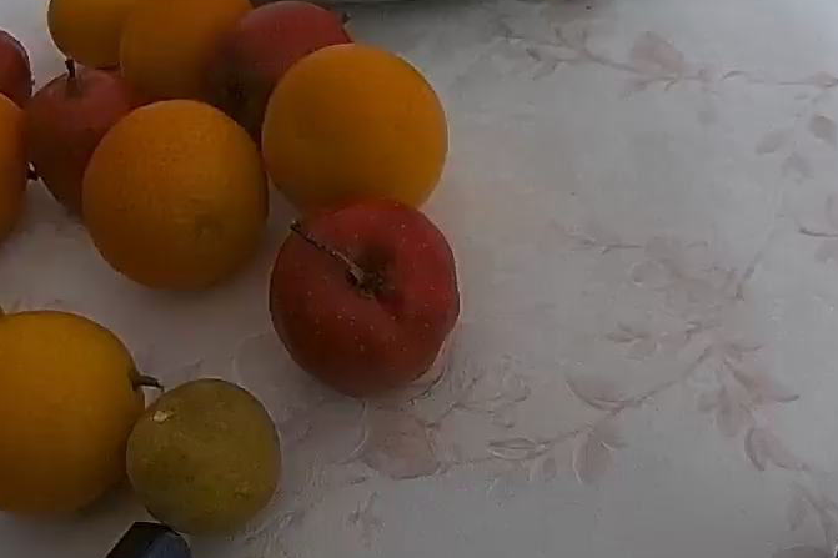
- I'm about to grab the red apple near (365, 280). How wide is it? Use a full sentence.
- The span of the red apple near (365, 280) from edge to edge is 2.9cm.
